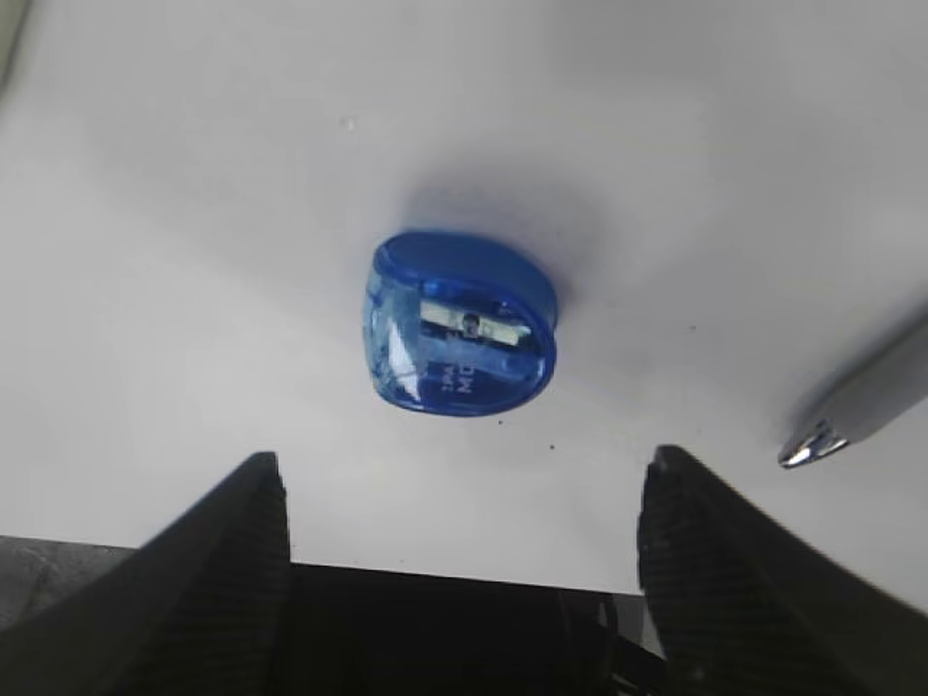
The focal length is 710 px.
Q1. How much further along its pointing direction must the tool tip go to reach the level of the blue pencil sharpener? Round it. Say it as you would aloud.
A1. Three centimetres

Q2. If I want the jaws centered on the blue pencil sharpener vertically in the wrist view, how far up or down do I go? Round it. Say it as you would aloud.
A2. Two centimetres up

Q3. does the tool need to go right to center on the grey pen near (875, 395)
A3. Yes

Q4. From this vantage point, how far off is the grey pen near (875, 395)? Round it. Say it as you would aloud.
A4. Fifteen centimetres

